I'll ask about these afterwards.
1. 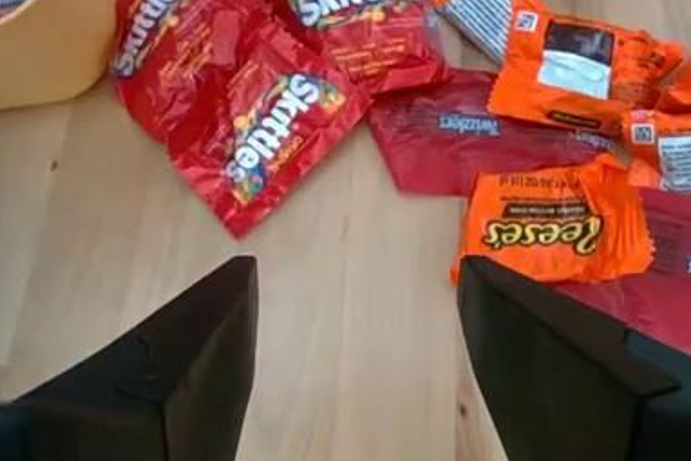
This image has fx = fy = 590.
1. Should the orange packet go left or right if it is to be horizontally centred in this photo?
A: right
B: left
B
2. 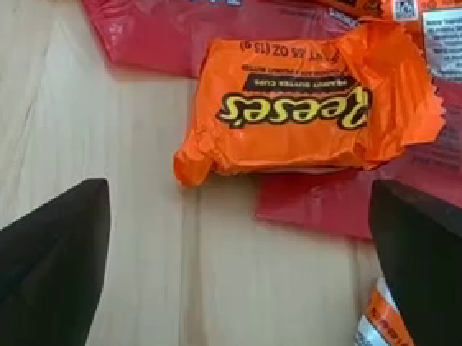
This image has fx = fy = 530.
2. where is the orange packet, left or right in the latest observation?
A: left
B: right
B
